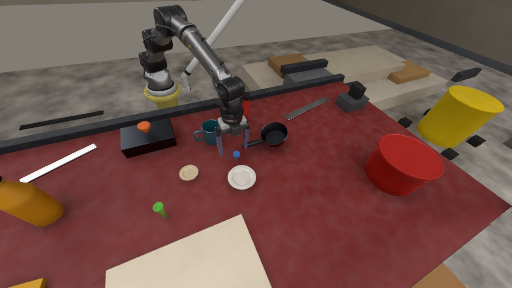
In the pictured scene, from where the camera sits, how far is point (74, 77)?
2542mm

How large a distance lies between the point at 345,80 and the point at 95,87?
3.090m

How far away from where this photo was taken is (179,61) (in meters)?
3.028

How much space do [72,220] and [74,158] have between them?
0.807 ft

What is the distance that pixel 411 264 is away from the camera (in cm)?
53.3

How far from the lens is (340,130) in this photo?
0.891m

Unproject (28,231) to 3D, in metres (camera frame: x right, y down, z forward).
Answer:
(-0.625, 0.240, 0.527)

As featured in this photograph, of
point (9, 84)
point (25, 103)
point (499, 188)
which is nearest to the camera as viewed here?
point (499, 188)

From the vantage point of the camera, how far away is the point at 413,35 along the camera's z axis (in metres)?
4.620

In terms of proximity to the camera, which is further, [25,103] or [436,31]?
[436,31]

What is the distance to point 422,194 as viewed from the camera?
0.688m

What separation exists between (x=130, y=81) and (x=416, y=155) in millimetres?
3057

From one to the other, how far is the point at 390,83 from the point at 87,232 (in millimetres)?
3180

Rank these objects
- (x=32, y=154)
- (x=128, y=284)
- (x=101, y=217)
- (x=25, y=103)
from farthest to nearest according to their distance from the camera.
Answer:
(x=25, y=103) → (x=32, y=154) → (x=101, y=217) → (x=128, y=284)

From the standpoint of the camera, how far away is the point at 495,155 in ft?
6.767

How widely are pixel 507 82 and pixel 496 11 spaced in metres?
1.385

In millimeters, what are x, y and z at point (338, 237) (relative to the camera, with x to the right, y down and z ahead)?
(245, 277, 569)

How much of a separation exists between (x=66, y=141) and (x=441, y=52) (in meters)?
6.003

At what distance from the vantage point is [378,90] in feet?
7.846

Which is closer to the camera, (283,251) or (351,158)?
(283,251)

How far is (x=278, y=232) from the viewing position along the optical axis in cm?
56.8

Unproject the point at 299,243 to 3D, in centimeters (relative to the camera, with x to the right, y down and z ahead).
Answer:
(12.5, 28.6, 55.1)

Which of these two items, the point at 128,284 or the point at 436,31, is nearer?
the point at 128,284
